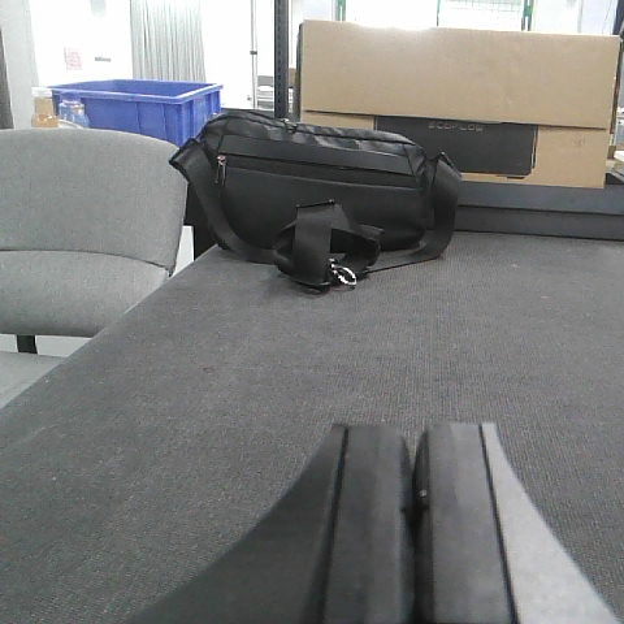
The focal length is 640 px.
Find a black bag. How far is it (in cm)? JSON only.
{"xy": [293, 195], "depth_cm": 77.7}
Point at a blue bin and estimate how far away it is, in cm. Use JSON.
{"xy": [172, 111], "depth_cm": 142.5}
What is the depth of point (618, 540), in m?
0.34
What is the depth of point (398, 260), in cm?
77.8
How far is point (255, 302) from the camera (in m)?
0.64
